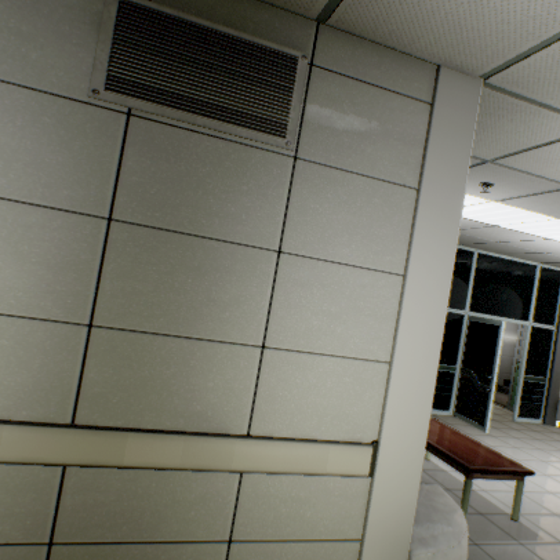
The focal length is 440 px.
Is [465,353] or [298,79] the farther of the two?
[465,353]

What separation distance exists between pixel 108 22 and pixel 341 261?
1556 millimetres

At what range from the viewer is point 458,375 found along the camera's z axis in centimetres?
871

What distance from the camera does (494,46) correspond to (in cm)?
218

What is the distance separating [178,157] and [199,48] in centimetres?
52

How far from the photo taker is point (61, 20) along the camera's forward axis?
74.9 inches

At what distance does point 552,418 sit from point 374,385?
29.3 ft

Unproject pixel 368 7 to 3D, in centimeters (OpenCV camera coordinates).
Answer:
(42, -127, 205)

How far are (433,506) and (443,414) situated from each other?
606cm

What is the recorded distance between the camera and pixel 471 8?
194cm

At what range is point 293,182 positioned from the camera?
2241mm

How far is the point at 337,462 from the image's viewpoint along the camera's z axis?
231cm

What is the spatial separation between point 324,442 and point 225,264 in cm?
105

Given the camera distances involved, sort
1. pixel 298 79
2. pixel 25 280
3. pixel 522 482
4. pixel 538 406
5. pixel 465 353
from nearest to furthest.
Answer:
pixel 25 280
pixel 298 79
pixel 522 482
pixel 465 353
pixel 538 406

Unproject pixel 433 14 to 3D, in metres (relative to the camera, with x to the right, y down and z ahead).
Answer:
(0.71, -1.23, 2.02)

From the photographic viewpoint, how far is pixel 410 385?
245 cm

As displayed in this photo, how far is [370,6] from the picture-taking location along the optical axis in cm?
203

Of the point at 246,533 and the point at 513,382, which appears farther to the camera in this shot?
the point at 513,382

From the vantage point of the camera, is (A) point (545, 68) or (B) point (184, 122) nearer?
(B) point (184, 122)

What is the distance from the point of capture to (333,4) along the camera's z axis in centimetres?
209

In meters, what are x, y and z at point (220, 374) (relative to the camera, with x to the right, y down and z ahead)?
(-0.29, 0.46, 2.17)

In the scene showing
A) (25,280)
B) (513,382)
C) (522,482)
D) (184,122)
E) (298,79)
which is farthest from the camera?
(513,382)

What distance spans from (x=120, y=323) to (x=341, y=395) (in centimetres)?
119
